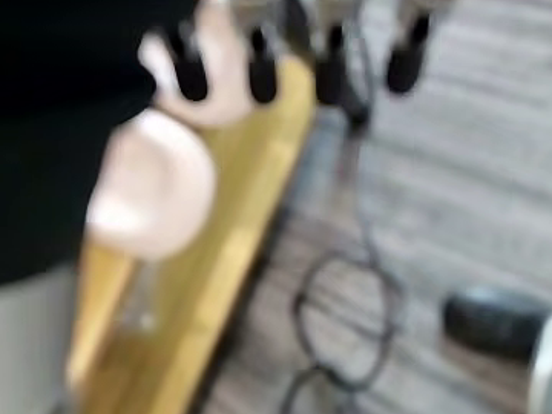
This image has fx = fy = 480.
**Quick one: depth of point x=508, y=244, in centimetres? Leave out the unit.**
52.0

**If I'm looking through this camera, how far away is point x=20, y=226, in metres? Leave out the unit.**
0.077

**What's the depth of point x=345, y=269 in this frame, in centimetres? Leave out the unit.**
57.5

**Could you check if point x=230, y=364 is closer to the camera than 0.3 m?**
No.

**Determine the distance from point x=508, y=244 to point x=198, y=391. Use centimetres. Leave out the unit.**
40.7

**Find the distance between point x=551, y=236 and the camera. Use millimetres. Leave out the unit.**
506

